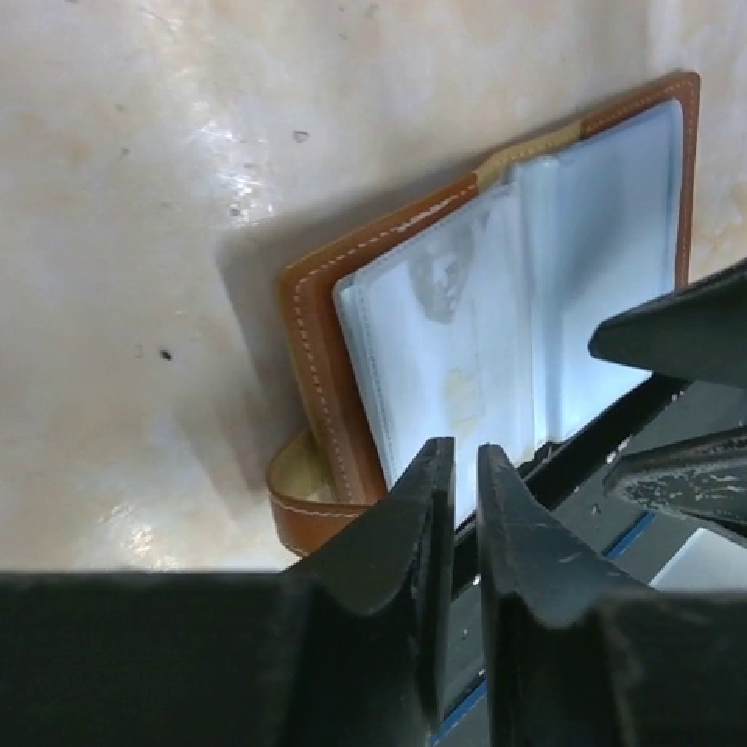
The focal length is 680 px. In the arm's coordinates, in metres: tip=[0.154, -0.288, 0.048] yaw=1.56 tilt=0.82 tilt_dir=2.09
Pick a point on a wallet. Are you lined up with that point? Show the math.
Wallet: at (442, 310)
Where the gripper would land, going straight down: (403, 424)
Offset right in the image ≈ 0.014 m
Offset up in the image ≈ 0.025 m
Image right, in the arm's axes = (cos(yaw), sin(yaw)) = (cos(1.56), sin(1.56)) = (0.011, 1.000)
Image up, in the arm's axes = (-sin(yaw), cos(yaw)) = (-1.000, 0.011)
Move = offset right × image right + offset up × image up = 0.014 × (0.011, 1.000) + 0.025 × (-1.000, 0.011) = (-0.025, 0.014) m
Goal = tip + move = (0.154, -0.288) + (-0.025, 0.014) = (0.129, -0.274) m
Distance to move = √((-0.025)² + 0.014²) = 0.029 m
Lined up (within 0.02 m)? 0.029 ≥ 0.02, so no
